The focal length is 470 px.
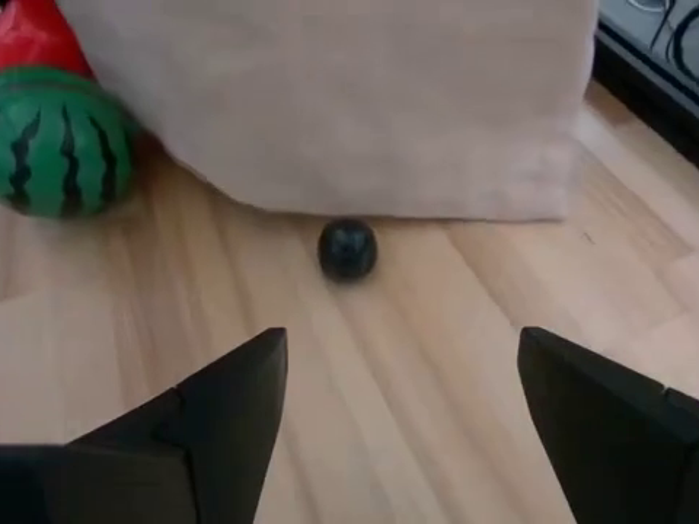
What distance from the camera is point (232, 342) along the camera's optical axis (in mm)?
185

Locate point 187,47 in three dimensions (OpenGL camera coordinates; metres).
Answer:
(-0.052, 0.069, -0.155)

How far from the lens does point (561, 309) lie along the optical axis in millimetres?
191

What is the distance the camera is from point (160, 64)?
16.3cm

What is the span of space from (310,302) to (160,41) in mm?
106

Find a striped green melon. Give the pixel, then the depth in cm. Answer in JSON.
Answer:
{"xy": [42, 140], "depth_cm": 17.9}

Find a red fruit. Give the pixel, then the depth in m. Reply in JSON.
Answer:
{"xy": [32, 37], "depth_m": 0.211}

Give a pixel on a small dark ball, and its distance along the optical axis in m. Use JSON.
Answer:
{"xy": [347, 249], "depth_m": 0.189}

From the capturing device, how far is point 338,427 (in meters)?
0.166

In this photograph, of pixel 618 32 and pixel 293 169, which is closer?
pixel 293 169

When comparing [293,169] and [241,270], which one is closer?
[293,169]

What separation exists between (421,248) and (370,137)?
2.22 inches

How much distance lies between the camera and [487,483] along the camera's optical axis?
0.505 ft

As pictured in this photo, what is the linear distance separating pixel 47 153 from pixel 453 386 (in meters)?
0.174

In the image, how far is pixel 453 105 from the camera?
179 millimetres

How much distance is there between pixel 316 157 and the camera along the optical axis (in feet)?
0.587

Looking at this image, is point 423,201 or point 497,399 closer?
point 497,399

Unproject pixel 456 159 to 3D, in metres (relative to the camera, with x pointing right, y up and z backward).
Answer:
(0.044, 0.042, -0.195)

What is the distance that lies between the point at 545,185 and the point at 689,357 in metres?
0.091

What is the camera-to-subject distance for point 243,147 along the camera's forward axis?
0.578 ft
